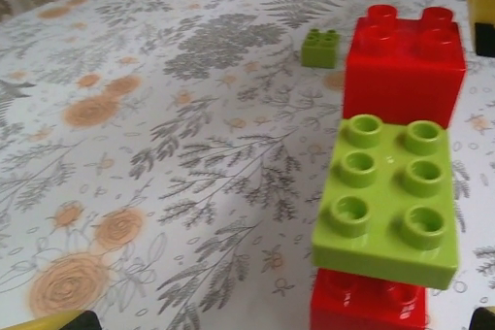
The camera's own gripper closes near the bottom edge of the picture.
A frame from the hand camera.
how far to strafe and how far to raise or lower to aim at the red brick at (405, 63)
1.2in to the right, 2.3in up.
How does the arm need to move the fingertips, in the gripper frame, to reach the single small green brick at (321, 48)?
1.5in to the right, 1.5in up, 11.4in forward.
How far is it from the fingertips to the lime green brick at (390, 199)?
1.6in.
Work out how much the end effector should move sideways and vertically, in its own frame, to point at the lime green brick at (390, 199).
1.0in to the right, 1.2in up.
